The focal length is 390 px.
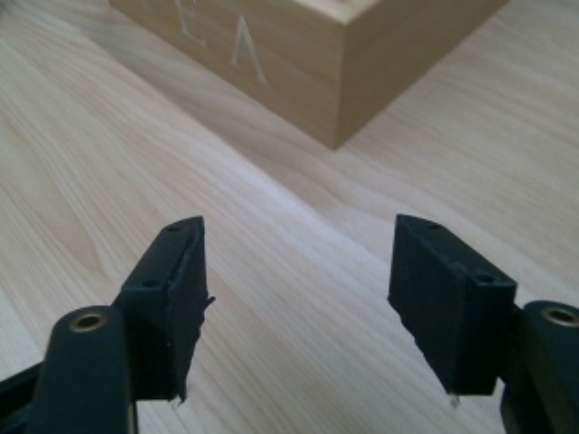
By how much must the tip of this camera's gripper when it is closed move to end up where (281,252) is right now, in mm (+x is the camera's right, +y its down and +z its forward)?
(-6, 10, 70)

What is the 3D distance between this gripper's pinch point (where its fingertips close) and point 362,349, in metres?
0.071

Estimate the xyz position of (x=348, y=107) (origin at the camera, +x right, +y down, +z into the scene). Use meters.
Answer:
(0.028, -0.054, 0.194)

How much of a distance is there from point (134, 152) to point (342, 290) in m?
0.138

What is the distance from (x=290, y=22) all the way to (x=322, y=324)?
131 mm

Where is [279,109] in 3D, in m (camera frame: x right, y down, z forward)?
(-0.006, -0.062, 0.225)

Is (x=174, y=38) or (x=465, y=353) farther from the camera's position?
(x=174, y=38)

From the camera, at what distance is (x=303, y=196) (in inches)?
7.84

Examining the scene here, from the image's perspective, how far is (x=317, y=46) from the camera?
6.68 inches

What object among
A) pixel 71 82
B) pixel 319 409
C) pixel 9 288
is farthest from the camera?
pixel 71 82

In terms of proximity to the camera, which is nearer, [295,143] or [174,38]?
[295,143]

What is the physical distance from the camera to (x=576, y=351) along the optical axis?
60mm

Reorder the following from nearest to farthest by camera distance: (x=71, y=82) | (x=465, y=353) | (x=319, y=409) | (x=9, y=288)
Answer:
(x=465, y=353)
(x=319, y=409)
(x=9, y=288)
(x=71, y=82)

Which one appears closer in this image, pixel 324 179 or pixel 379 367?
pixel 379 367

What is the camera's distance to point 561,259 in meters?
0.178

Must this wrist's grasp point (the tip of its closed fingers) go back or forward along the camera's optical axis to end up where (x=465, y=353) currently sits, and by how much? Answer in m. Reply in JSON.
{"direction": "back", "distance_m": 0.039}

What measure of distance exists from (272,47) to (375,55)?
50 millimetres

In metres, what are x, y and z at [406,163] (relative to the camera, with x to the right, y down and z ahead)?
(0.060, -0.028, 0.208)

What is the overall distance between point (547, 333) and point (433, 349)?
22mm

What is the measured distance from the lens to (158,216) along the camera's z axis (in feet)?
0.641

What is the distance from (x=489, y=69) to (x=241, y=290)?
20.1cm

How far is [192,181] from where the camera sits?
8.12 inches

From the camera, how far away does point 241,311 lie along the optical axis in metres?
0.168

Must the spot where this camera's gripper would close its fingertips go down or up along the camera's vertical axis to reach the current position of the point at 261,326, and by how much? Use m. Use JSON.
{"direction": "down", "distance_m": 0.040}

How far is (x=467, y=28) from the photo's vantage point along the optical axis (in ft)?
0.827

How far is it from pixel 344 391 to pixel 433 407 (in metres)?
0.033

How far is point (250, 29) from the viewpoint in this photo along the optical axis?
196mm
